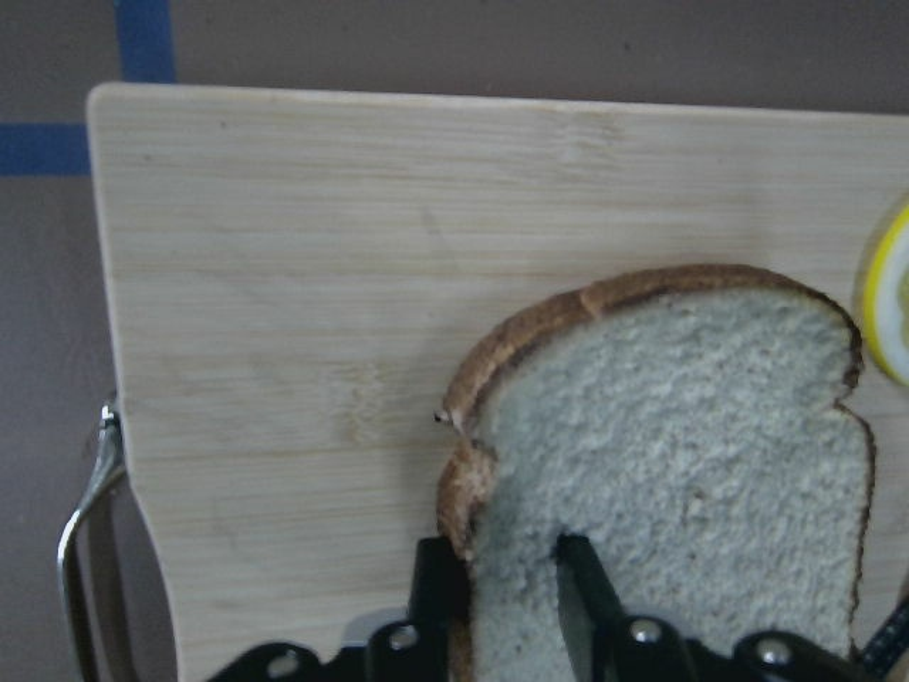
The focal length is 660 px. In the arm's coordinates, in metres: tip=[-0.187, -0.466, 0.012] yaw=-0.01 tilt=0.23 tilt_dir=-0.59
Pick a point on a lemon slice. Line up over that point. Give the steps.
Lemon slice: at (886, 297)
Where the gripper would land: (506, 578)
Gap right in the image ≈ 0.096 m
Gap up in the image ≈ 0.064 m
Image right, in the arm's axes = (cos(yaw), sin(yaw)) = (cos(-0.01), sin(-0.01)) = (1.000, -0.010)
Image up, in the arm's axes = (-sin(yaw), cos(yaw)) = (0.010, 1.000)
Move = gap right × image right + gap up × image up = 0.096 × (1.000, -0.010) + 0.064 × (0.010, 1.000) = (0.097, 0.063) m
Goal = tip + move = (-0.187, -0.466) + (0.097, 0.063) = (-0.090, -0.403) m
Length of the move = √(0.097² + 0.063²) = 0.116 m
Lined up before moving (within 0.02 m)? 0.116 ≥ 0.02, so no
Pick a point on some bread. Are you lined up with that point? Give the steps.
Bread: at (682, 455)
Where the gripper would land: (506, 578)
Gap right in the image ≈ 0.035 m
Gap up in the image ≈ 0.035 m
Image right, in the arm's axes = (cos(yaw), sin(yaw)) = (cos(-0.01), sin(-0.01)) = (1.000, -0.010)
Image up, in the arm's axes = (-sin(yaw), cos(yaw)) = (0.010, 1.000)
Move = gap right × image right + gap up × image up = 0.035 × (1.000, -0.010) + 0.035 × (0.010, 1.000) = (0.035, 0.035) m
Goal = tip + move = (-0.187, -0.466) + (0.035, 0.035) = (-0.152, -0.431) m
Length of the move = √(0.035² + 0.035²) = 0.049 m
Lined up (within 0.02 m)? 0.049 ≥ 0.02, so no
